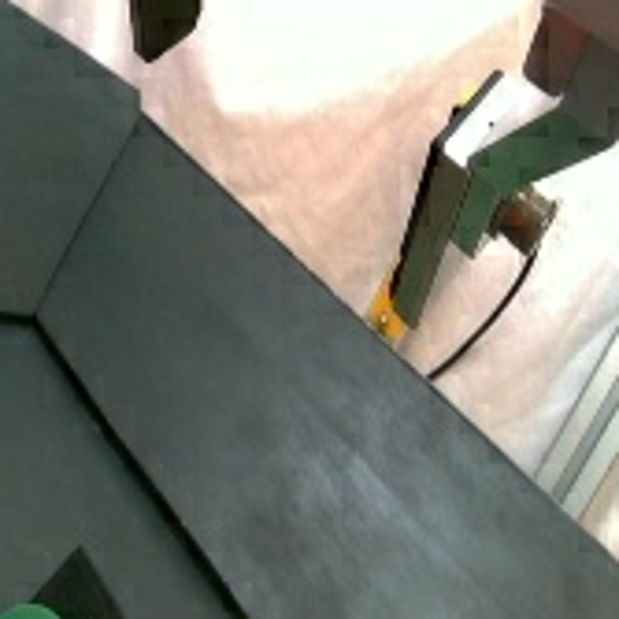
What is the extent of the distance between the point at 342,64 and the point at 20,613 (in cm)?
52.8

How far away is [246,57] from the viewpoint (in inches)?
25.54

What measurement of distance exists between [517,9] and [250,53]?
27.7 centimetres

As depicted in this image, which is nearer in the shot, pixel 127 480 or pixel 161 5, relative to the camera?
pixel 161 5

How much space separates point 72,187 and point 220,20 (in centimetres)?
26.2

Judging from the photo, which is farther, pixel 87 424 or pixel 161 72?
pixel 161 72

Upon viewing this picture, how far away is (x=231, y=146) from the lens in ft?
2.116

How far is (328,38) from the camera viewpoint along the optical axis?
61.5 cm

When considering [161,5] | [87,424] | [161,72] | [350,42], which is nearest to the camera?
[161,5]

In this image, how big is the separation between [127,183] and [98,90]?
78 millimetres

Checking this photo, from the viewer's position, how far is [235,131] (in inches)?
25.39

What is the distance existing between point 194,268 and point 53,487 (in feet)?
0.657

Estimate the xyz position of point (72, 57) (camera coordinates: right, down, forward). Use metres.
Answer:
(-0.225, -0.180, 0.519)

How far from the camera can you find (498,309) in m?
0.540

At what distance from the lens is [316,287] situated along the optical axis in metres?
0.513

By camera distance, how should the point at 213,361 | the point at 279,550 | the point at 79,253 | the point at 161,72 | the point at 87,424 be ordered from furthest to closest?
1. the point at 161,72
2. the point at 79,253
3. the point at 213,361
4. the point at 87,424
5. the point at 279,550

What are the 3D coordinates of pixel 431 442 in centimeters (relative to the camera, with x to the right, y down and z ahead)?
(8.9, 7.4, 45.0)

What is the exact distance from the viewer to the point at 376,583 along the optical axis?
392 mm

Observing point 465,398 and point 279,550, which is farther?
point 465,398

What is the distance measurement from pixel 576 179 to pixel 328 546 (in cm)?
33.7

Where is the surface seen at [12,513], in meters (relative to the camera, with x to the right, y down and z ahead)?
(-0.165, 0.086, 0.311)

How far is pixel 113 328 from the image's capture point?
1.527 ft

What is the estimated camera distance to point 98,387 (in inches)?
17.23
